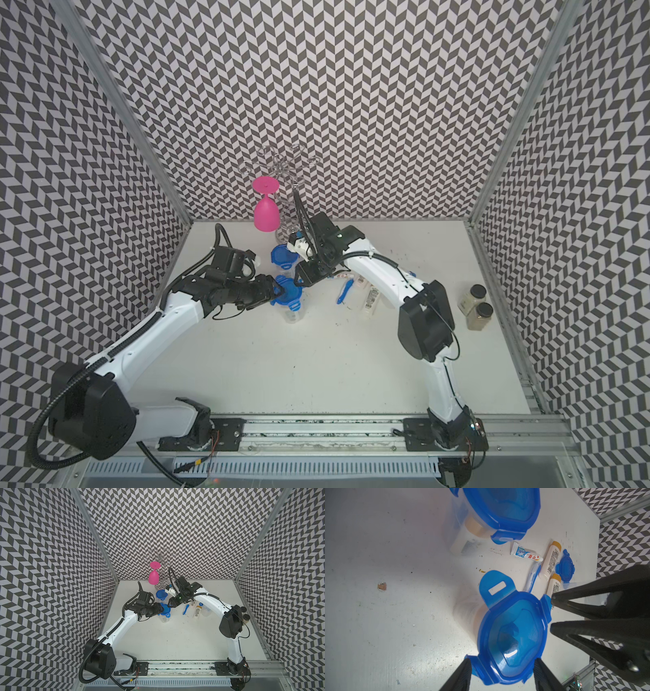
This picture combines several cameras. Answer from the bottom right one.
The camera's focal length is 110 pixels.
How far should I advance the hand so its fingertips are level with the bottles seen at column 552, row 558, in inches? 11.3
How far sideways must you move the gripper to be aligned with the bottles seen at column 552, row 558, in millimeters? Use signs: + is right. 161
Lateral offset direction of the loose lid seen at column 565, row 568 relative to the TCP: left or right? right
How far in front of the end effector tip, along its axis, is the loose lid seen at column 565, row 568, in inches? 13.6
